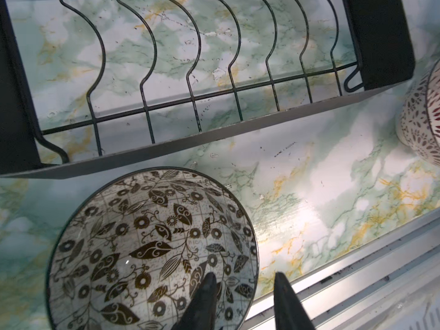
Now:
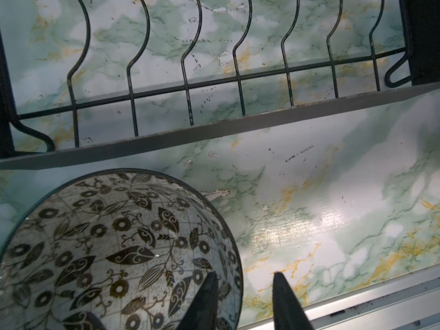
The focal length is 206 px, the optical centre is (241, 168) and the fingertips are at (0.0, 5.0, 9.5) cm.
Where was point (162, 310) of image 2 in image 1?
[183, 294]
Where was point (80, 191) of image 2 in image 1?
[118, 190]
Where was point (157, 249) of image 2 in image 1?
[173, 242]
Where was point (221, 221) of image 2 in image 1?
[237, 203]
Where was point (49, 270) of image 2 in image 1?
[86, 266]
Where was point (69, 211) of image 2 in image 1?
[104, 210]
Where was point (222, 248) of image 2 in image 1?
[235, 228]
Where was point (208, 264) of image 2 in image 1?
[221, 247]
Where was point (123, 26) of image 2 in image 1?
[127, 49]
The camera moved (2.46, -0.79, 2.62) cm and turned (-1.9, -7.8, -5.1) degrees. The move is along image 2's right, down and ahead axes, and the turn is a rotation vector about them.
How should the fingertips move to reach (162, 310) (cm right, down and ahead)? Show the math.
Same point in image 1: (183, 294)
Lens distortion: small
Corrected for the turn = (183, 294) rotated by (1.9, 7.8, 5.1) degrees = (203, 277)
Parallax in x = 203 - 162 = 41 px
Pixels from centre = 203 - 241 = -38 px
Depth = (focal length * move right - pixels from centre * move ahead) / parallax = (206 * 2.46 - (-38) * 2.62) / 41 = (506.76 - (-99.56)) / 41 = 606.32 / 41 = 14.8 cm
Right of the camera ~ -5.7 cm
Down from the camera ~ 9.6 cm
Offset = (right, down, depth) - fingertips = (-5.7, 9.6, 14.8) - (0.0, 5.0, 9.5) = (-5.7, 4.6, 5.3) cm
Would closing now pinch that exact spot? no
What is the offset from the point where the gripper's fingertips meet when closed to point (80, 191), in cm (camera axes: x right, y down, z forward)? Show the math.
Same point in image 1: (118, 190)
Lens distortion: small
Corrected for the turn = (118, 190) rotated by (1.9, 7.8, 5.1) degrees = (153, 173)
Parallax in x = 153 - 80 = 73 px
Pixels from centre = 153 - 241 = -88 px
Depth = (focal length * move right - pixels from centre * move ahead) / parallax = (206 * 2.46 - (-88) * 2.62) / 73 = (506.76 - (-230.56)) / 73 = 737.32 / 73 = 10.1 cm
Right of the camera = (x - centre x) * depth / focal length = (80 - 241) * 10.1 / 206 = -7.9 cm
Down from the camera = (y - centre y) * depth / focal length = (191 - 168) * 10.1 / 206 = 1.1 cm
Offset = (right, down, depth) - fingertips = (-7.9, 1.1, 10.1) - (0.0, 5.0, 9.5) = (-7.9, -3.9, 0.6) cm
Would closing now pinch that exact spot? no
